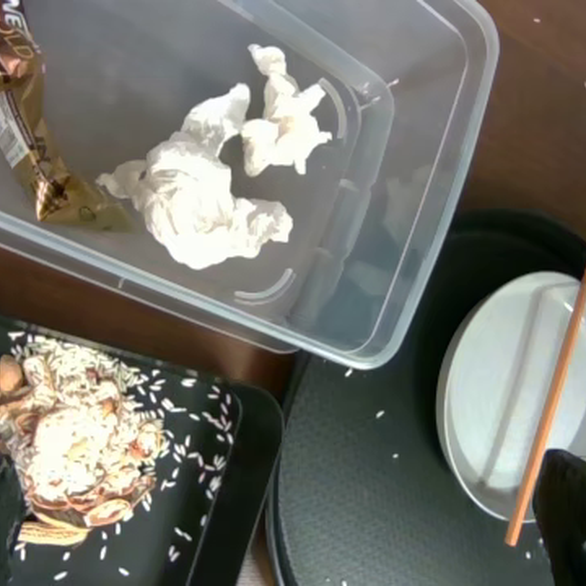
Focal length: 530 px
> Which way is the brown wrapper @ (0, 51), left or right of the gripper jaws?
Left
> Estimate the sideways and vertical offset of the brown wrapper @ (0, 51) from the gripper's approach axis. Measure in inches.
Left by 4.9in, up by 2.6in
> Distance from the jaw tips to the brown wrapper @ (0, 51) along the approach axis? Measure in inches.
Approx. 7.3in
